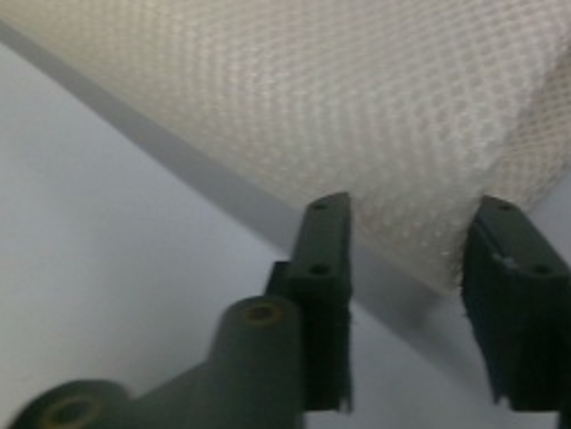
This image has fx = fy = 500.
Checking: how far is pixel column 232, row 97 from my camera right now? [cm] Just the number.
12.5
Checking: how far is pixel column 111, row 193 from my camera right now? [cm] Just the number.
15.8
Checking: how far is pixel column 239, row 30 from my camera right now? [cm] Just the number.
13.3
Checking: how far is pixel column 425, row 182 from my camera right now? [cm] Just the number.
9.5
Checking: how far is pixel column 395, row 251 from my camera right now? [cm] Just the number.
10.9
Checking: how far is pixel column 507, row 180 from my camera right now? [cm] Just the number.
13.0
